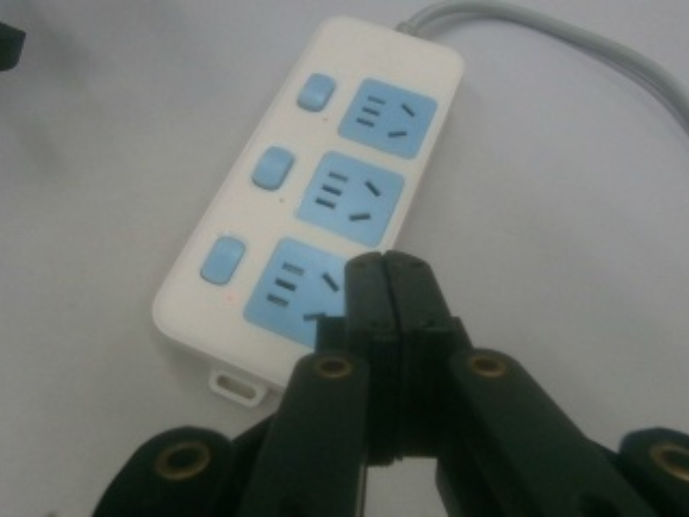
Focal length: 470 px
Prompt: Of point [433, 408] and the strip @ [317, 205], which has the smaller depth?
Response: point [433, 408]

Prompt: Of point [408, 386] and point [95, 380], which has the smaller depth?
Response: point [408, 386]

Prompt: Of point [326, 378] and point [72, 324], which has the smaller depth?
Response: point [326, 378]

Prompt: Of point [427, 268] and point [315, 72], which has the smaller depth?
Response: point [427, 268]

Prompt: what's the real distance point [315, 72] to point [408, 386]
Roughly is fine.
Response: 16 cm

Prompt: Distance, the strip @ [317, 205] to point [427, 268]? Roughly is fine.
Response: 8 cm

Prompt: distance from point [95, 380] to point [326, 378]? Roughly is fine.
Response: 15 cm

